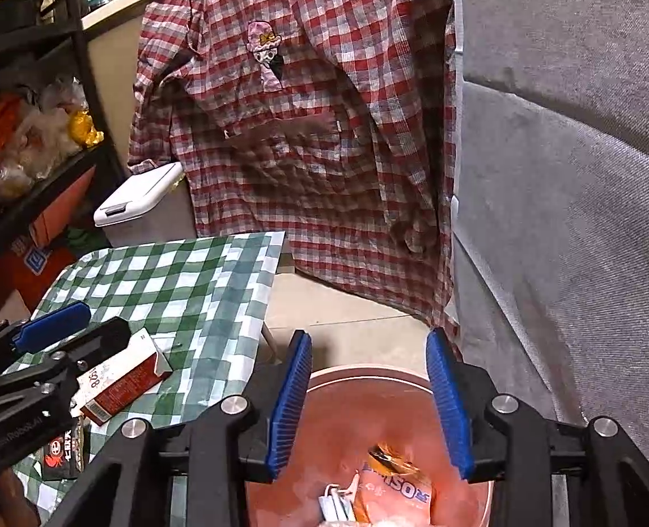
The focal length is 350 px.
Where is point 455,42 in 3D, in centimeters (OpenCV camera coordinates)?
(14.7, -26.2, 32.9)

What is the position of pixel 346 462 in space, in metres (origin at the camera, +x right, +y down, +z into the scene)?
(0.023, 0.285, 0.441)

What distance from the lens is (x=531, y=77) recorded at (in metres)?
0.180

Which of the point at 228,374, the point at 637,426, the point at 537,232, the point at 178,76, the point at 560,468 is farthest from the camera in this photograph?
the point at 178,76

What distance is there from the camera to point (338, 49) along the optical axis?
42.0 cm

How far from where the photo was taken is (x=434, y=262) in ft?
1.907

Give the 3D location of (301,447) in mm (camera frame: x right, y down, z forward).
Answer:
(-34, 229, 392)

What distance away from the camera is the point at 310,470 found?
41.8 centimetres

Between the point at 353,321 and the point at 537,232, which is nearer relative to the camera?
the point at 537,232

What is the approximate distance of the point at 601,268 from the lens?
138 millimetres

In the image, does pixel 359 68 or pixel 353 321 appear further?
pixel 353 321

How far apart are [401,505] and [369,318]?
45.2 centimetres

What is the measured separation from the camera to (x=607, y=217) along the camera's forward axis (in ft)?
0.423

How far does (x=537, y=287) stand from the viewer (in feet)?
0.718

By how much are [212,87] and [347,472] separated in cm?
78.1

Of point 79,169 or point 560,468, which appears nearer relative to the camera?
point 560,468

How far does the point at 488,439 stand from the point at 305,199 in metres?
0.751

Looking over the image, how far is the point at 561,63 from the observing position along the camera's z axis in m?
0.141

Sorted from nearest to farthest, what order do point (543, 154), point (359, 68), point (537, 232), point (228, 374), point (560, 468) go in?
point (560, 468), point (543, 154), point (537, 232), point (228, 374), point (359, 68)

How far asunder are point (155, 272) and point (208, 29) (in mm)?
537

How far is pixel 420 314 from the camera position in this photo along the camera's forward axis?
2.368 feet

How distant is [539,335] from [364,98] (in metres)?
0.366

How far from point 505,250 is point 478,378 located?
226 millimetres
